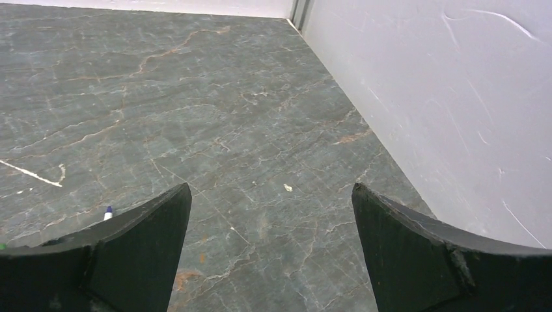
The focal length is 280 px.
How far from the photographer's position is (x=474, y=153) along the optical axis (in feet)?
0.961

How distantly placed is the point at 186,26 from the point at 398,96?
0.341m

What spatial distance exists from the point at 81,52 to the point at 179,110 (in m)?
0.163

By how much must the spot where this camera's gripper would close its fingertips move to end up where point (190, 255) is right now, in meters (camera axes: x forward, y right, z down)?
(0.072, -0.065, 0.061)

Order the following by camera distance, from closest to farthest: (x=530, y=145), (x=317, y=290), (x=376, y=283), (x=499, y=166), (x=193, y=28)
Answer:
(x=376, y=283), (x=317, y=290), (x=530, y=145), (x=499, y=166), (x=193, y=28)

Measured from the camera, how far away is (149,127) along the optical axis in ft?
0.980

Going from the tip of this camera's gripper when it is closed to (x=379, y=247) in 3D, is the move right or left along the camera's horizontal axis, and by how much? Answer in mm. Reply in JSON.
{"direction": "right", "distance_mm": 43}

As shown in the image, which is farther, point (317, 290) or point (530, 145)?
point (530, 145)

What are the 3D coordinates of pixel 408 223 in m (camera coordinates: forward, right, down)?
(0.091, 0.043, 0.022)

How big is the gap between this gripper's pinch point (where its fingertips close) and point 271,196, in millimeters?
126

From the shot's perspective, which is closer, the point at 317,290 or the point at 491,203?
the point at 317,290

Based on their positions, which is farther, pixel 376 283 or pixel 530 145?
pixel 530 145

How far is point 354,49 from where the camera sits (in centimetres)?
43.5

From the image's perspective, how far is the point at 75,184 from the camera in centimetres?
24.0

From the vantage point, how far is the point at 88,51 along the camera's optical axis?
359 millimetres

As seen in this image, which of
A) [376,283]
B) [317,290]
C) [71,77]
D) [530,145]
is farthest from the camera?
[71,77]

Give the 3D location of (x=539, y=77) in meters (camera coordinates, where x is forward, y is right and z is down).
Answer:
(0.236, 0.224, -0.067)

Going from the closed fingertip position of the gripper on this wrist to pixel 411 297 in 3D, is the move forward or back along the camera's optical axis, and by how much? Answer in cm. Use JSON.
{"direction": "back", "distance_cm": 6.3}

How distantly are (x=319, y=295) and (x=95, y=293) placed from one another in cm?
18.9

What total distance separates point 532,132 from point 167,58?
1.359 ft

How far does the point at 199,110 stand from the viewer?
33.1 cm

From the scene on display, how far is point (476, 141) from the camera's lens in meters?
0.289

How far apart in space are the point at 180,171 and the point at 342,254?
6.60 inches

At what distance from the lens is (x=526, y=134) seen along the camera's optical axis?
0.816ft

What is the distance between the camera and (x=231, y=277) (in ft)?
0.712

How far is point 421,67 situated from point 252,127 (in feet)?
0.702

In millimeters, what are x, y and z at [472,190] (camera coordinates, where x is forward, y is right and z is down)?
(301, 214, 37)
